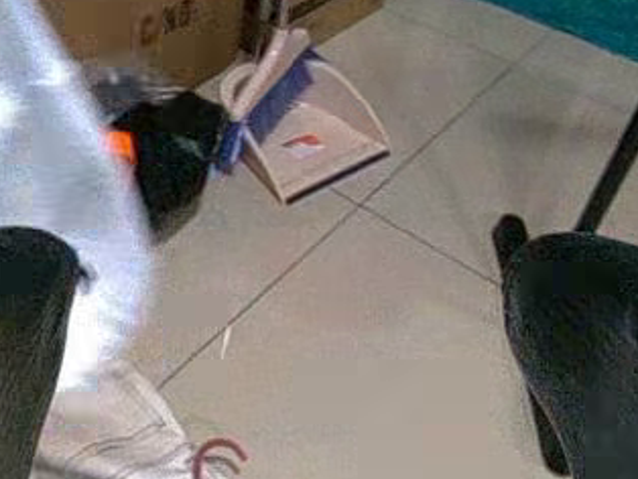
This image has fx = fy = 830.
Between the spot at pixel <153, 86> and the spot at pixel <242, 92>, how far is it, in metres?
0.137 m

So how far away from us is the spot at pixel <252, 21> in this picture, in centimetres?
136.3 cm

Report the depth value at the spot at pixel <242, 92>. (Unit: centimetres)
120.7 cm

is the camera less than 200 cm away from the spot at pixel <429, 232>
yes

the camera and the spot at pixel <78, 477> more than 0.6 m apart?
yes

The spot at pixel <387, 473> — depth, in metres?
0.929 m

